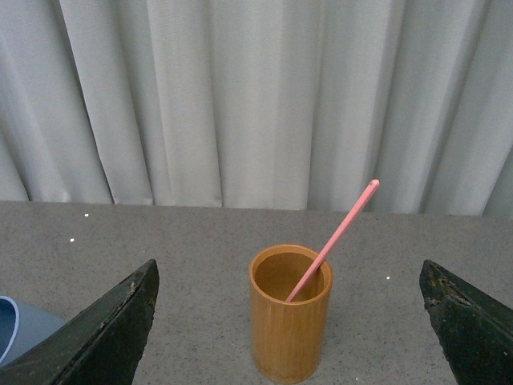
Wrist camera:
to point at the blue cup how must the gripper move in left right and up down Answer: 209 mm left; 169 mm down
